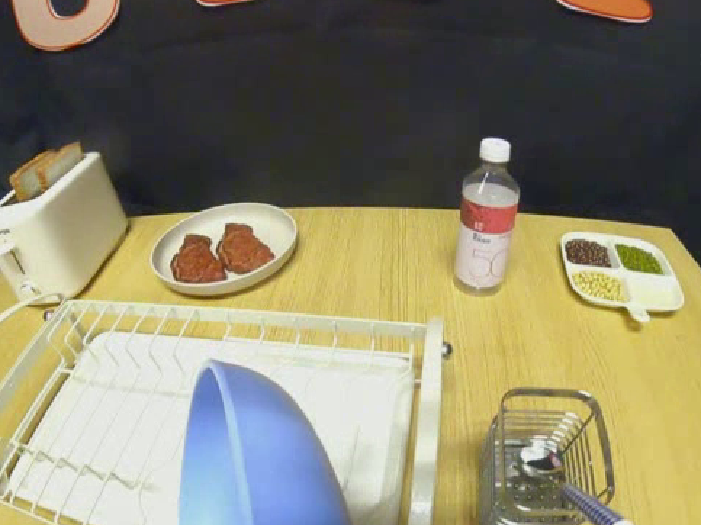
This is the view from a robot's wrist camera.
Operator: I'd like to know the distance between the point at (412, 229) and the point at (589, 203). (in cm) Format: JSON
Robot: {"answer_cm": 30.9}
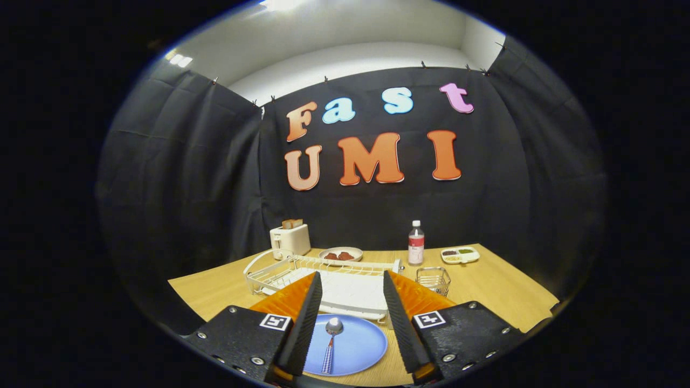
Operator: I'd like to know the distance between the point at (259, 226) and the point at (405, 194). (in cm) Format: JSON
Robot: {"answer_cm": 96.7}
